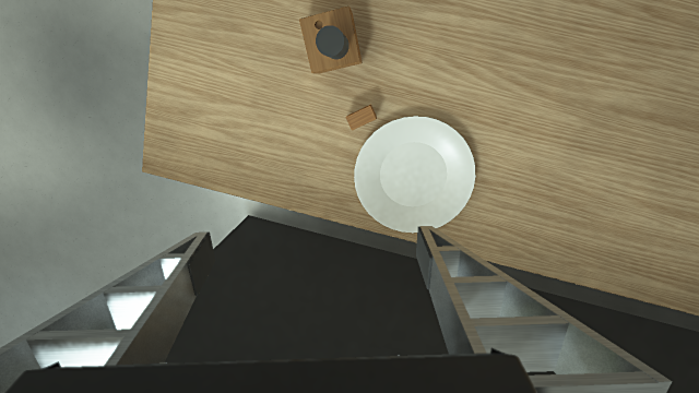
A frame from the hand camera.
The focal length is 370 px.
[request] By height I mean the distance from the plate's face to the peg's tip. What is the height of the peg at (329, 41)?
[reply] 0.059 m
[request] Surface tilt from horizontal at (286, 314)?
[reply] 90 deg
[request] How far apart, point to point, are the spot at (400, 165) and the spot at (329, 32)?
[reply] 0.224 m
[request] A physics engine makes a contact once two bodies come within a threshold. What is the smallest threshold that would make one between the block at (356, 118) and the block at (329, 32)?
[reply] 0.058 m
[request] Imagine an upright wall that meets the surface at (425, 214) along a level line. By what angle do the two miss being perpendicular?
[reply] 20 deg
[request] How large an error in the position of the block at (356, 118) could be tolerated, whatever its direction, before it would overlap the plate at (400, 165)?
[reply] 0.014 m
